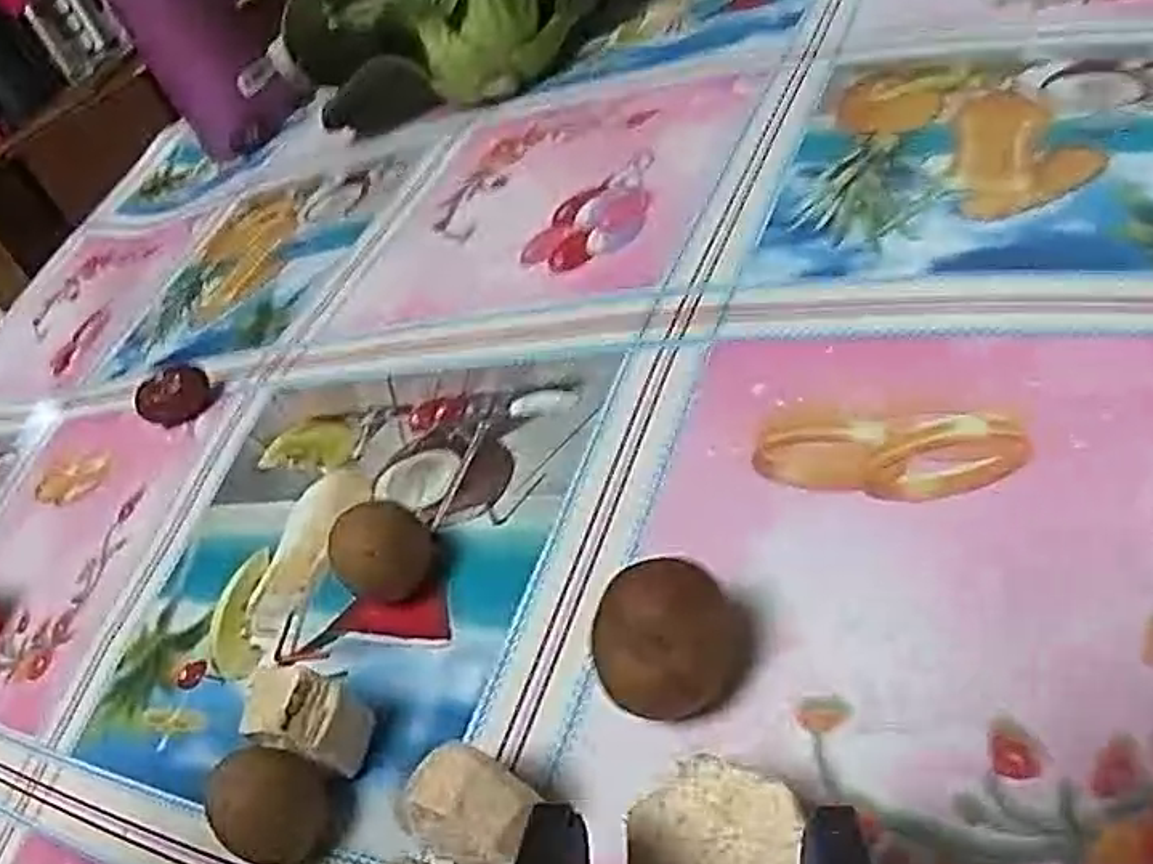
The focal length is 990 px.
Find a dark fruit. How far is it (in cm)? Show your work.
Position in the image: (664, 640)
Edges: (671, 558), (671, 720)
Apparent size = 720 − 558 = 162 px
Real size ≈ 2.5 cm
Depth = focal length × real size / apparent size = 990 × 2.5 / 162 = 15.3 cm
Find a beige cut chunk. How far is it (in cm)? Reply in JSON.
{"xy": [717, 835], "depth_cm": 13.4}
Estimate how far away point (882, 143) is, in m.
0.25
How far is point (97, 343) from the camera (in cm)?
37.9
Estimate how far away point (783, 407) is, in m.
0.20
